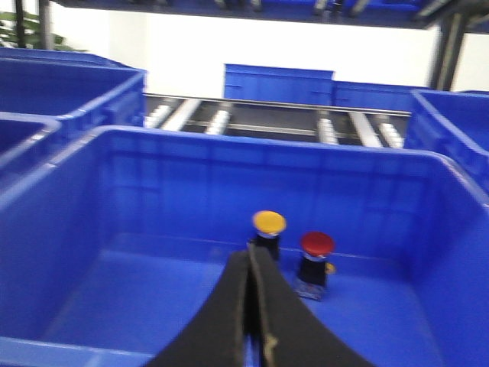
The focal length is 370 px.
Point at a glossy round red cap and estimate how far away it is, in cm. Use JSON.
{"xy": [316, 244], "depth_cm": 38.8}
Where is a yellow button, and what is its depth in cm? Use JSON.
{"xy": [269, 222], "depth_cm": 41.8}
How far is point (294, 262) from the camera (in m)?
0.462
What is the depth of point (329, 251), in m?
0.382
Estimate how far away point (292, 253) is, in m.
0.476
